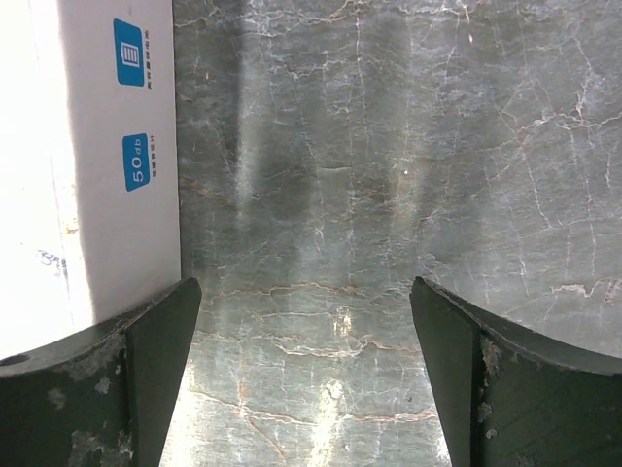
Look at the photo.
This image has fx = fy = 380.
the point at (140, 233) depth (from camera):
123 millimeters
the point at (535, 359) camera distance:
72 millimeters
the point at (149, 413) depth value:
103 millimeters
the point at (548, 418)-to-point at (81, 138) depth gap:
28 millimeters
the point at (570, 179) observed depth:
138 millimeters
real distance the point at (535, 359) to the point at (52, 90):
119 millimeters
